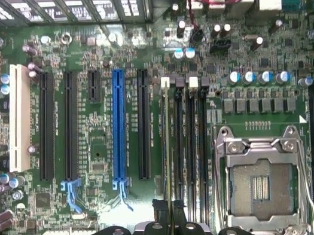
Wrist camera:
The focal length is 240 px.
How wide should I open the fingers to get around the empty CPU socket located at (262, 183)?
~47 millimetres
